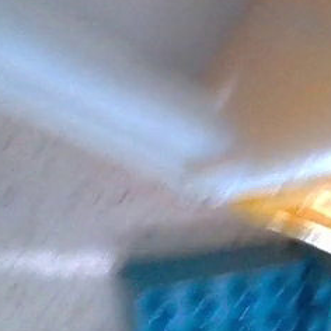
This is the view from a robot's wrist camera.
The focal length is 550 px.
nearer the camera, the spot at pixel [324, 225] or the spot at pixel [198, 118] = spot at pixel [198, 118]
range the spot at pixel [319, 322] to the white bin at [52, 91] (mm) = 141
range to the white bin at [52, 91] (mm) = 127
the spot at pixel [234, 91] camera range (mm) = 163
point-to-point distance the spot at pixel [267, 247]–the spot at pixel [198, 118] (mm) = 95
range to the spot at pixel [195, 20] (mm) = 173
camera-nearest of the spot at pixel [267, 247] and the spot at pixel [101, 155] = spot at pixel [101, 155]
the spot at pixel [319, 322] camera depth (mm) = 211
